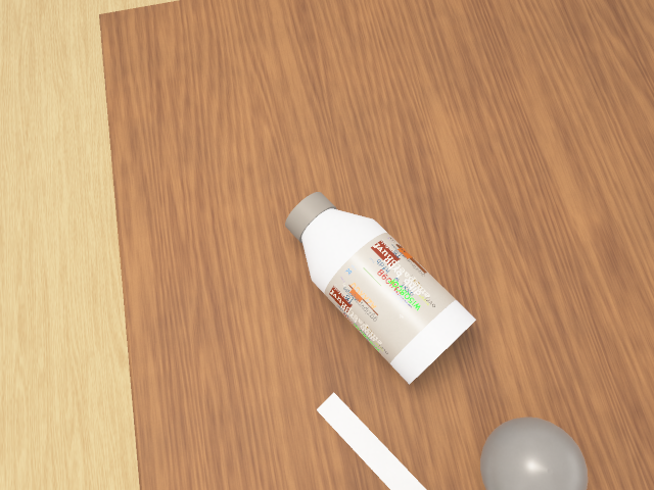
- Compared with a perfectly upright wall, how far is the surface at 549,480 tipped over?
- 81°
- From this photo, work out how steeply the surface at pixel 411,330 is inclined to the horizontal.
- 22°
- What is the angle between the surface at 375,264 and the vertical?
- 88°
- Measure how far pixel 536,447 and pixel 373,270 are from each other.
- 4.6 inches
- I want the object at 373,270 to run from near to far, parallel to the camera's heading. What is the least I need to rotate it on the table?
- 39°
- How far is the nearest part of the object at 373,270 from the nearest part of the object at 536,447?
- 1.8 inches
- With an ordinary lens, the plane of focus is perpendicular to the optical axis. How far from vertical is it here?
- 70°
